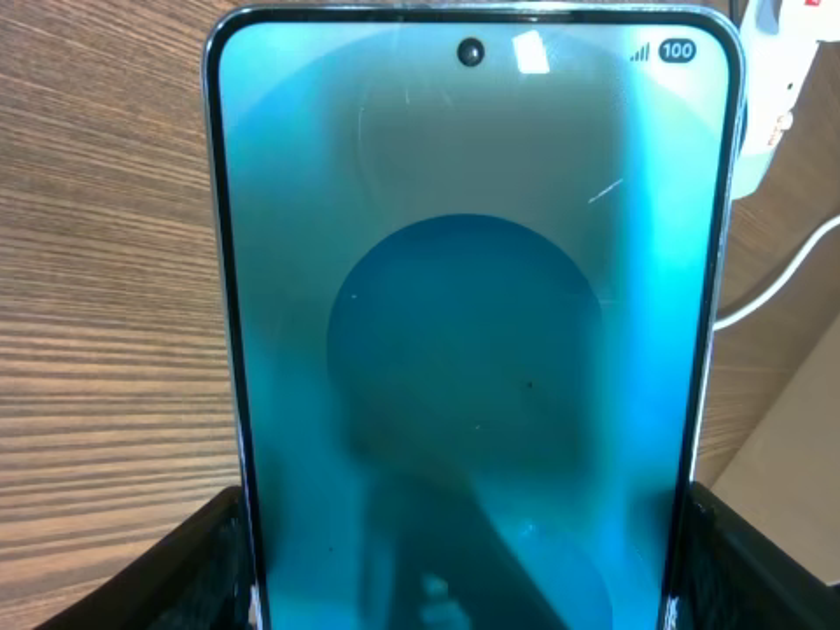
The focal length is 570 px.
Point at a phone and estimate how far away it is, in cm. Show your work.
Pixel: (471, 154)
Edge pixels: (226, 315), (711, 315)
Span in the image = 711 - 226 = 485 px
Actual span: about 6.7 cm
Distance = focal length * actual span / span in the image = 570 * 6.7 / 485 = 7.9 cm
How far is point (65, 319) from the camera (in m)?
0.20
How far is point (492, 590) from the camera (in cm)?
9.1
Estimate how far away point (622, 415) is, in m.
0.08
